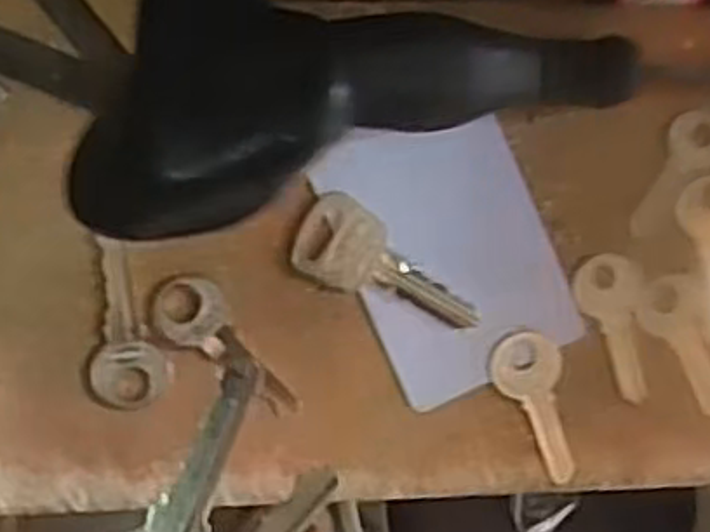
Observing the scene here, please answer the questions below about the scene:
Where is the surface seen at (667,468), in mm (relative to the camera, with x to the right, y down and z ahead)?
(89, 58, 312)

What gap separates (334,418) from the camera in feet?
0.97

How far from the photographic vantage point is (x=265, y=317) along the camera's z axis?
292mm

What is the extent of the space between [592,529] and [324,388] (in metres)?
0.72

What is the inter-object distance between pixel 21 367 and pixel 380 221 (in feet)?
0.33

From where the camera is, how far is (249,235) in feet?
0.96

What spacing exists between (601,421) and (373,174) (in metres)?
0.09

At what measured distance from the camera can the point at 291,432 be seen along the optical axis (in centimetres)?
29.3

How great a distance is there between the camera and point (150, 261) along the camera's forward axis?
0.29 metres

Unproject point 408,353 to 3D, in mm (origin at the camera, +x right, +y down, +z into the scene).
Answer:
(14, 24, 297)

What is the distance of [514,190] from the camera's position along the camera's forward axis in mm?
303

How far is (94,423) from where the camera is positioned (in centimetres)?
28.3

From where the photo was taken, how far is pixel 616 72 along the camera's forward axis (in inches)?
11.38

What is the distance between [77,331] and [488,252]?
11.1 cm

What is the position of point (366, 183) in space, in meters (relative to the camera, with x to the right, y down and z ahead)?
(0.003, -0.022, 0.296)

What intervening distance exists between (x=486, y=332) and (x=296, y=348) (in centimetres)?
5.2

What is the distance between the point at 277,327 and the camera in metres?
0.29

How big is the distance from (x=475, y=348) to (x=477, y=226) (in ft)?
0.11
